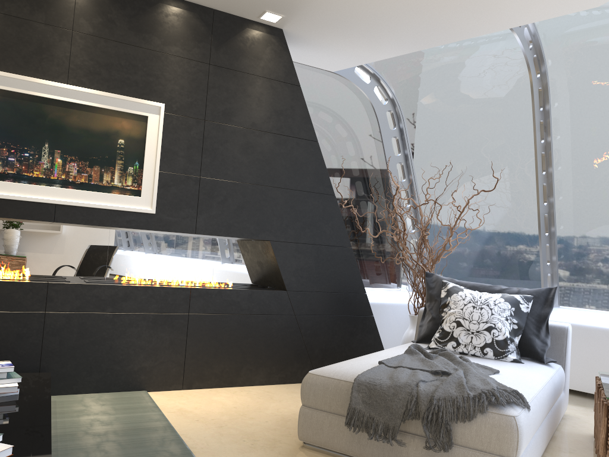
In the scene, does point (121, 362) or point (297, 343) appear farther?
point (297, 343)

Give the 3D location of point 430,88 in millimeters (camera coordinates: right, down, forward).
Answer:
(1349, -1495, 5631)

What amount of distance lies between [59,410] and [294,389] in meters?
1.71

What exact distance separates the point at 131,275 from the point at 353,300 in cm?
188

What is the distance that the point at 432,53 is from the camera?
528 cm

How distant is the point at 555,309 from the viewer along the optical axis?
5058 millimetres

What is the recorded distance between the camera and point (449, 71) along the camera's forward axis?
5.37 meters

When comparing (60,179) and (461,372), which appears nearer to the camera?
(461,372)

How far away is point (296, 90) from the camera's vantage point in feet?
14.4

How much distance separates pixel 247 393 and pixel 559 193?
11.3 feet

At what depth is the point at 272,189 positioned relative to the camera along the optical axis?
4.27m

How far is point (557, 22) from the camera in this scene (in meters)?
4.47

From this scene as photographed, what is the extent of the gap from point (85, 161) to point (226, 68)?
1.29 metres

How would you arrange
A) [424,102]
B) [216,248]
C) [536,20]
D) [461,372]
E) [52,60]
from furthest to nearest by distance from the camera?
[424,102]
[216,248]
[536,20]
[52,60]
[461,372]

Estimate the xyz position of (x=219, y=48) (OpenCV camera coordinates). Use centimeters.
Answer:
(-65, -139, 407)

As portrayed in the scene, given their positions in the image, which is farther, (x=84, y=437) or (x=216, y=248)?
(x=216, y=248)

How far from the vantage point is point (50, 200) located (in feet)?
11.4

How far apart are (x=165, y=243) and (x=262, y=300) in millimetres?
901

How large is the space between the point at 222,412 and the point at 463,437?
1629 millimetres

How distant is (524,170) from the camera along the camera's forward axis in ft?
17.1

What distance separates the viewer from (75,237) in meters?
3.92

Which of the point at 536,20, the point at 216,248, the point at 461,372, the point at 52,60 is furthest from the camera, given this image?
the point at 216,248

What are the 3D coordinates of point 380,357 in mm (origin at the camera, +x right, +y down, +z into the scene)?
(476, 813, 3314)
